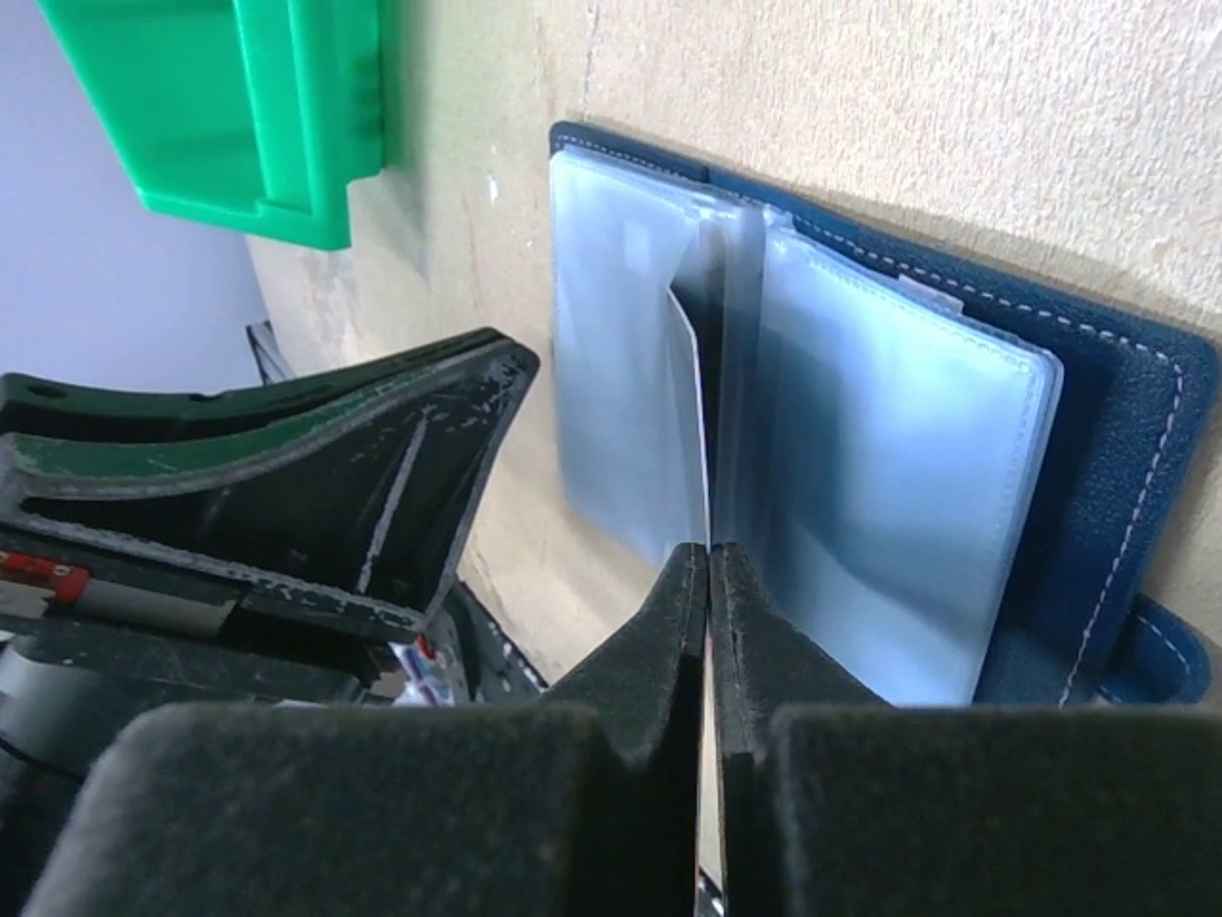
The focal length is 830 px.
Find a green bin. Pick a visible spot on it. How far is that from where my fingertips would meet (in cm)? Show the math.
Where the fingertips would meet: at (709, 557), depth ≈ 15.0 cm
Green bin: at (249, 56), depth ≈ 24.3 cm
Ahead = object depth - fingertip depth = 24.3 - 15.0 = 9.3 cm
Right of the fingertips ≈ -13.7 cm
Down from the fingertips ≈ -13.8 cm
Total distance = √(ahead² + right² + down²) = √(9.3² + (-13.7)² + (-13.8)²) = 21.6 cm
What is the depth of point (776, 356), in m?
0.153
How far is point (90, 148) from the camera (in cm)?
54.6
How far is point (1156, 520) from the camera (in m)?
0.112
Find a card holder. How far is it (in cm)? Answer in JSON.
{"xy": [1087, 640], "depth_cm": 12.6}
